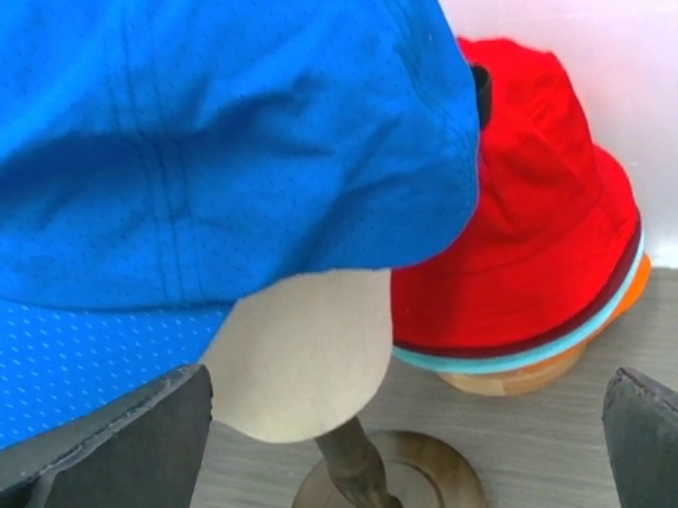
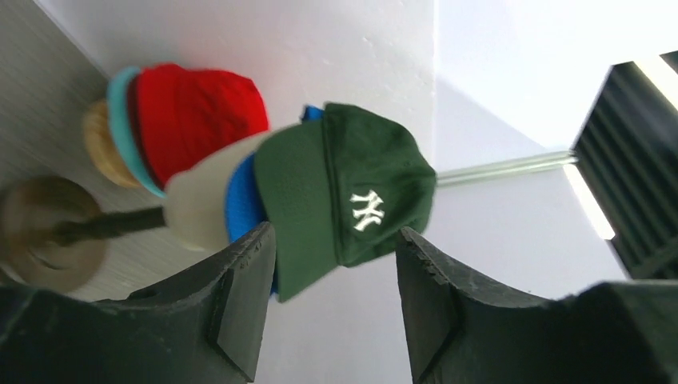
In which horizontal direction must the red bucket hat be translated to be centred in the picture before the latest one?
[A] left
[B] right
A
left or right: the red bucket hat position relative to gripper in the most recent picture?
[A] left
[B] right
A
